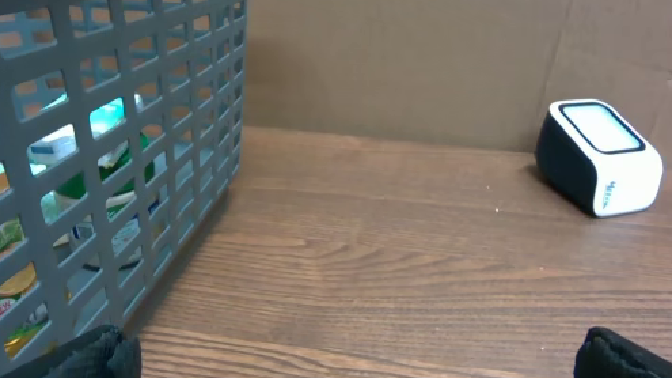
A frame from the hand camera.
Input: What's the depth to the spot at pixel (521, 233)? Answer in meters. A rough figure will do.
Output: 0.43 m
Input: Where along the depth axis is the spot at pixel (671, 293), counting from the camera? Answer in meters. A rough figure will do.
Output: 0.36 m
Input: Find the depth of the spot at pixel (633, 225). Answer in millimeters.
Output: 448 mm
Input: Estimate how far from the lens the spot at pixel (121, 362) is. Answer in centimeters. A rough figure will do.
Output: 9 cm
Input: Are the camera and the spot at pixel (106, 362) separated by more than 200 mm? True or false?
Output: false
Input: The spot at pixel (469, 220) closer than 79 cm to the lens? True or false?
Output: true
